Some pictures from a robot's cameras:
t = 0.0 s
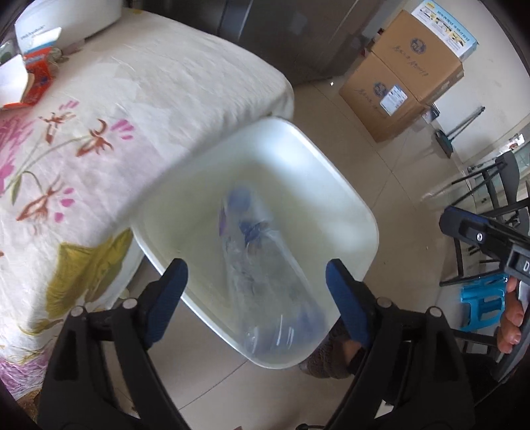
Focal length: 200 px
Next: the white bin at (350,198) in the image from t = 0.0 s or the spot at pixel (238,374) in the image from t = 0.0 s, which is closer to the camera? The white bin at (350,198) in the image from t = 0.0 s.
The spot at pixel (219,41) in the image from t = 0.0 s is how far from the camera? 20.4 cm.
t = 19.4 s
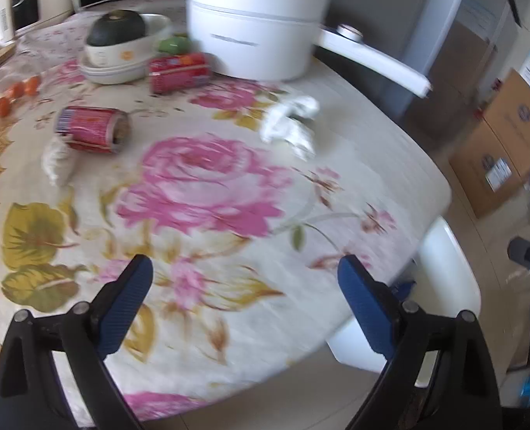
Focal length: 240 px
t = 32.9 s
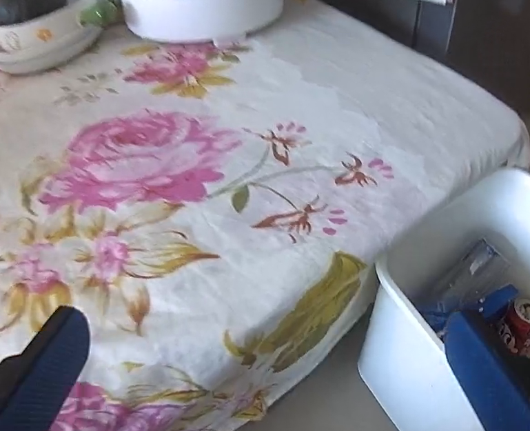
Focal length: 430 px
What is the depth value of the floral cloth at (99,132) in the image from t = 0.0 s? 11.4 cm.
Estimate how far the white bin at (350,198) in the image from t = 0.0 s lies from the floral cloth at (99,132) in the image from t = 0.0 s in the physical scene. 27.5 cm.
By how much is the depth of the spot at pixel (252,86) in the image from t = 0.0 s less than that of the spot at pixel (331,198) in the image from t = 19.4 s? 6.8 cm.
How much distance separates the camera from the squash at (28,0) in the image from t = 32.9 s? 40.5 cm.
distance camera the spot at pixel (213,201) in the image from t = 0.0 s 31.4 cm.
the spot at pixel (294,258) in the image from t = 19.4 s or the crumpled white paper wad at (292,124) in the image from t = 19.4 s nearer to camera The spot at pixel (294,258) in the image from t = 19.4 s.
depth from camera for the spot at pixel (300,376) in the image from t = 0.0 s 36.7 cm.
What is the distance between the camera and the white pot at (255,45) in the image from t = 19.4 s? 26.0 cm.
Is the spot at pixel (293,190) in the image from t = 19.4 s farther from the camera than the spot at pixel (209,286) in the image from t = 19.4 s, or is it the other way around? The spot at pixel (293,190) in the image from t = 19.4 s.
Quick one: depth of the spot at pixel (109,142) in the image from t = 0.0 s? 11.4 cm.
